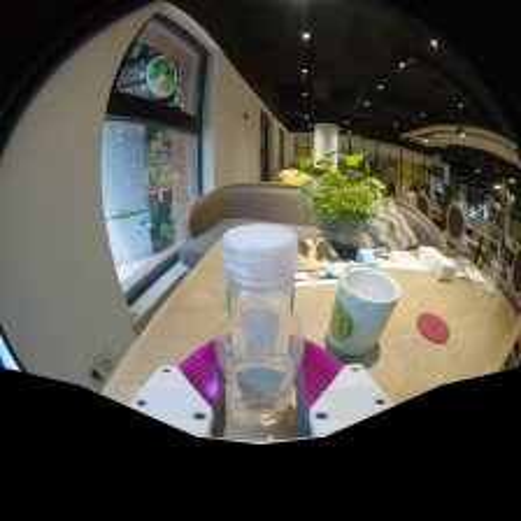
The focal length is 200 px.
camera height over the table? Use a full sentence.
The camera is 22.0 cm above the table.
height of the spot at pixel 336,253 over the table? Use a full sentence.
Relative to the table, the height of the spot at pixel 336,253 is 1.6 cm.
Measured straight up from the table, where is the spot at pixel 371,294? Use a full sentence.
Relative to the table, the height of the spot at pixel 371,294 is 6.6 cm.
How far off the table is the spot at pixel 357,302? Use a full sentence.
Relative to the table, the height of the spot at pixel 357,302 is 9.0 cm.
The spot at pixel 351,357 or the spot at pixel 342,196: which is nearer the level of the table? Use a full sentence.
Of the spot at pixel 351,357 and the spot at pixel 342,196, the spot at pixel 351,357 is lower.
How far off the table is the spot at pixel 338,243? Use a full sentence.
Relative to the table, the height of the spot at pixel 338,243 is 3.8 cm.
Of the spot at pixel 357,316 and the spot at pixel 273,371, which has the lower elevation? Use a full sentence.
The one that's lower is the spot at pixel 357,316.
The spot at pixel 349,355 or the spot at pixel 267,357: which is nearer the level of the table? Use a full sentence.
The one that's lower is the spot at pixel 349,355.
